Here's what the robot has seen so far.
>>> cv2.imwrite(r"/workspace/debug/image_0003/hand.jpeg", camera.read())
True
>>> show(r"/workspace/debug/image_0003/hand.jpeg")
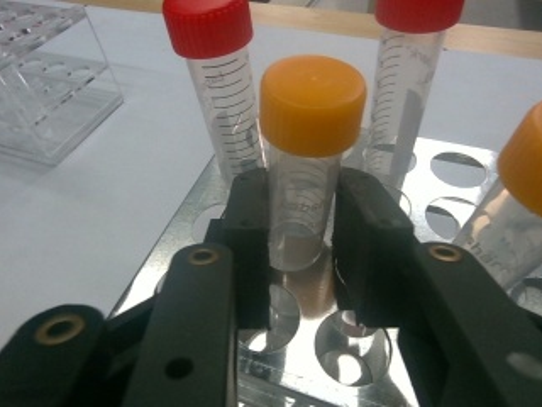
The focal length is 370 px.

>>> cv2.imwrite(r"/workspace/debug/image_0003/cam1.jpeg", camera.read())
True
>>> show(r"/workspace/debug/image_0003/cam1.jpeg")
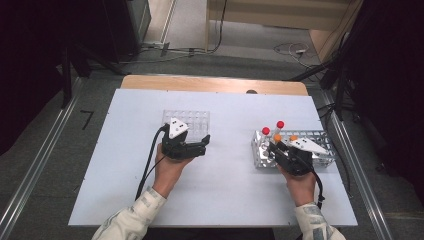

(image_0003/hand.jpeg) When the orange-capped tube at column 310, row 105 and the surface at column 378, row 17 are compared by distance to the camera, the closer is the orange-capped tube at column 310, row 105.
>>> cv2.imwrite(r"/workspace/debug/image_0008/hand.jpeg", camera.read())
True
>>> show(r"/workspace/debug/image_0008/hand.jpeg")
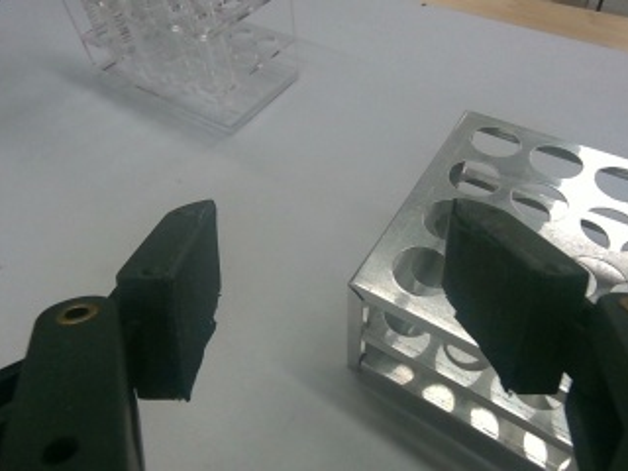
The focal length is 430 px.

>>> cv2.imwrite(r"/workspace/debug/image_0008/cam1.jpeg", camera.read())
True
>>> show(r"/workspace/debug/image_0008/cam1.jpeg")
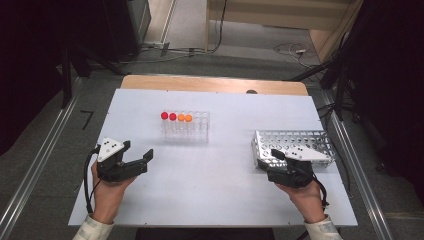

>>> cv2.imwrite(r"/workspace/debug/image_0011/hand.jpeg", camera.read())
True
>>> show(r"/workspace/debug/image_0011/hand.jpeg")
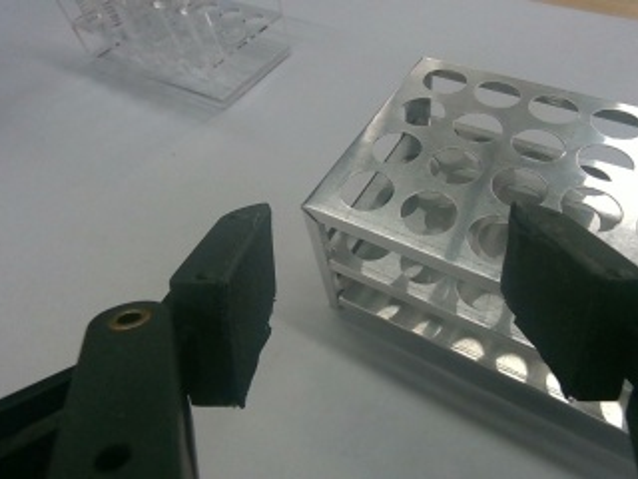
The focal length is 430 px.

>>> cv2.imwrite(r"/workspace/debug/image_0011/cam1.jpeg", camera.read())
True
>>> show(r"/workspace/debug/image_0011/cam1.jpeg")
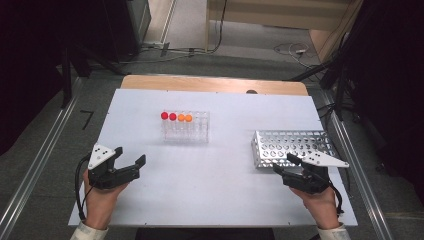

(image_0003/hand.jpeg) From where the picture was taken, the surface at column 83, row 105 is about 11 inches away.
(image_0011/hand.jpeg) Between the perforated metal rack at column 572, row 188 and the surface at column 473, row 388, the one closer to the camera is the perforated metal rack at column 572, row 188.
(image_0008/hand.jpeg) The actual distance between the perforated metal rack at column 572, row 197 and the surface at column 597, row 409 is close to 4 inches.
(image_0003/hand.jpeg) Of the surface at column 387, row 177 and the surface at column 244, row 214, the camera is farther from the surface at column 387, row 177.
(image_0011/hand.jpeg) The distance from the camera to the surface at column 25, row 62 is 16 inches.
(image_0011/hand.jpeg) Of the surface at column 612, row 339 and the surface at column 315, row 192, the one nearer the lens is the surface at column 612, row 339.
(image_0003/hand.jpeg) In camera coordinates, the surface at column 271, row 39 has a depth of 14 inches.
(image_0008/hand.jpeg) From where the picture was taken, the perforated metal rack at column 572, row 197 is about 6 inches away.
